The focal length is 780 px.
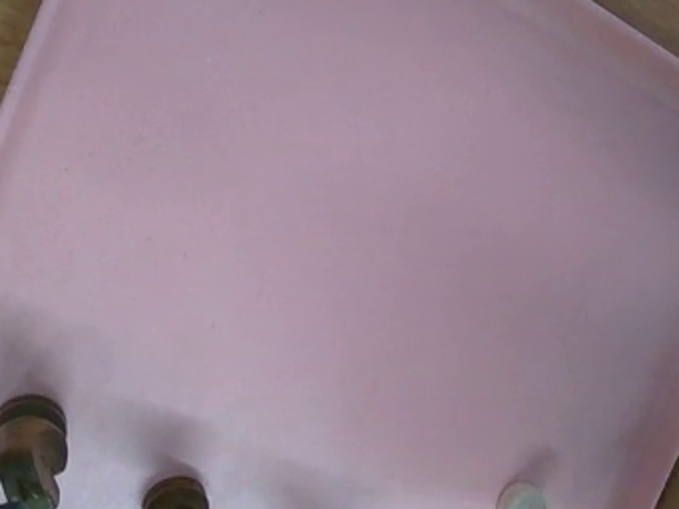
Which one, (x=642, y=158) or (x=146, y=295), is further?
(x=642, y=158)

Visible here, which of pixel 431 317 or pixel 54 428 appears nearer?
pixel 54 428

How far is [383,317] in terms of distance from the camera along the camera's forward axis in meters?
0.218

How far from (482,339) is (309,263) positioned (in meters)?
0.059

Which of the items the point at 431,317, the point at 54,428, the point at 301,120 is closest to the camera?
the point at 54,428

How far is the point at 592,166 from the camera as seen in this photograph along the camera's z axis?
0.754 feet

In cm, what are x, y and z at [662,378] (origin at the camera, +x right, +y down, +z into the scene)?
(10.8, 4.2, 25.3)

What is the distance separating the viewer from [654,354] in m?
0.250

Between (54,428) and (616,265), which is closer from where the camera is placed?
(54,428)

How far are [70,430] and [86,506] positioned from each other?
0.070 ft

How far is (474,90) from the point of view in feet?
0.700

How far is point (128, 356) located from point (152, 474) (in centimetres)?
3.3

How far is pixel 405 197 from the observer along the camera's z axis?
0.699ft

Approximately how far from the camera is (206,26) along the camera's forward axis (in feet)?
0.620

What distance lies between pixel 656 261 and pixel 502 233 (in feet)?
0.189

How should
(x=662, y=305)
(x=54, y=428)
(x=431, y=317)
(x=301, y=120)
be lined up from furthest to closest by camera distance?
(x=662, y=305) > (x=431, y=317) > (x=301, y=120) > (x=54, y=428)

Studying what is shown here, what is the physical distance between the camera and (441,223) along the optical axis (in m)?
0.218

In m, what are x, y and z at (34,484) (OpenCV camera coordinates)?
(-0.062, 0.047, 0.160)

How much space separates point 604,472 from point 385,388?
8.8cm

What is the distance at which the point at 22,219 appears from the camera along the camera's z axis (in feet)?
0.604

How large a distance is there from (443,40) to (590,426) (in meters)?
0.132

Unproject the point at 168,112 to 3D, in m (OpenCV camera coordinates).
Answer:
(-0.041, -0.034, 0.190)

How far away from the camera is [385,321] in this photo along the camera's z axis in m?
0.218
